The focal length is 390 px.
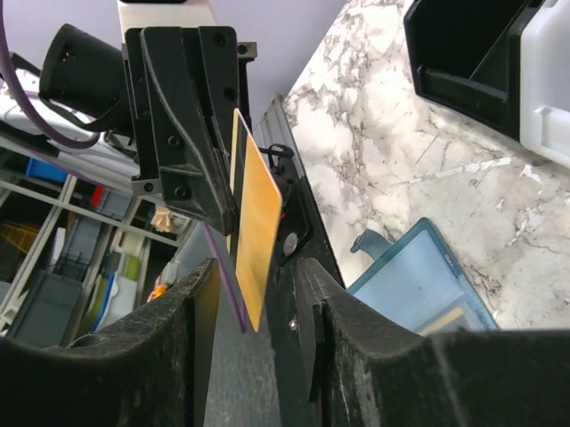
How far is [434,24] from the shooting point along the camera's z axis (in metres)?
0.29

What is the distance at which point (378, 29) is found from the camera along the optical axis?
1.594 feet

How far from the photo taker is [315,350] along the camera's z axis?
0.10 meters

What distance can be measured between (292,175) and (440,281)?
1.010 feet

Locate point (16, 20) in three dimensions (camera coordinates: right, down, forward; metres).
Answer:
(-0.425, -0.307, 0.596)

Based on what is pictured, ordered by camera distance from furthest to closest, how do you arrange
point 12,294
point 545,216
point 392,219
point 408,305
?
point 12,294, point 392,219, point 408,305, point 545,216

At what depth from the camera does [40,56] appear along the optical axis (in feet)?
2.08

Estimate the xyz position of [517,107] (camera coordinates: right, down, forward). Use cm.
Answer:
(12.9, -5.9, 21.6)

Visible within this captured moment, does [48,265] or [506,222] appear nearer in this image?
[506,222]

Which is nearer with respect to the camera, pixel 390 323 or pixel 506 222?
pixel 390 323

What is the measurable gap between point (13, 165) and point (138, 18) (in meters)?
2.83

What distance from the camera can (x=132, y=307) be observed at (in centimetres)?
218.9

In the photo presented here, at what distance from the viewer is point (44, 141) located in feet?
1.62

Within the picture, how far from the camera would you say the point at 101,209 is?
2470 millimetres

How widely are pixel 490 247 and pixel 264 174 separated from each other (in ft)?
0.63

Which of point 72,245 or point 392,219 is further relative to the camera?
point 72,245

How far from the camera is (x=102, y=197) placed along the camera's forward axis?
2.44 m

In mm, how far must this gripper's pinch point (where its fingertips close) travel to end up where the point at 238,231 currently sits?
28

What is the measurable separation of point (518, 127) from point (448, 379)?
0.753ft

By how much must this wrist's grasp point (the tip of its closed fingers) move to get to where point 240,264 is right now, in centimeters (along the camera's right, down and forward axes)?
(-1.0, 0.4, 2.6)

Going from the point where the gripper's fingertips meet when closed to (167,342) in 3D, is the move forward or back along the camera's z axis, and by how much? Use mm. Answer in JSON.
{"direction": "back", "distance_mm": 73}

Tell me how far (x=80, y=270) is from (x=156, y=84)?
2386mm

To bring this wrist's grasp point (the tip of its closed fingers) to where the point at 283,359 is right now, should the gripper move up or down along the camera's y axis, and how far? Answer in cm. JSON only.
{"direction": "down", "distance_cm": 13.5}

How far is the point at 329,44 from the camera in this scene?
607 mm

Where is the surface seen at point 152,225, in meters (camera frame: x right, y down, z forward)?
(-0.934, 0.085, 2.698)

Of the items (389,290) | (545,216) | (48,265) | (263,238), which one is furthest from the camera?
(48,265)

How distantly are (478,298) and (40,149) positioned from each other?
52.8 cm
